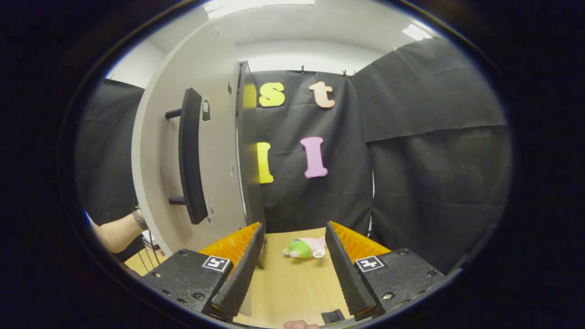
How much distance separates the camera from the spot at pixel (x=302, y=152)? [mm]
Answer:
Its depth is about 976 millimetres.
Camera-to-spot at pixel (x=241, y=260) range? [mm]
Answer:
Estimated at 75 millimetres.
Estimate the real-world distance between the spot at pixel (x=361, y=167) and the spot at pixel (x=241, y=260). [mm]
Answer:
It's about 1041 millimetres.
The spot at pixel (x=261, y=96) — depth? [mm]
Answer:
Around 945 millimetres.
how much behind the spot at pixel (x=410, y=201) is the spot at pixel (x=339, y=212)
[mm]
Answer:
Something like 326 millimetres.
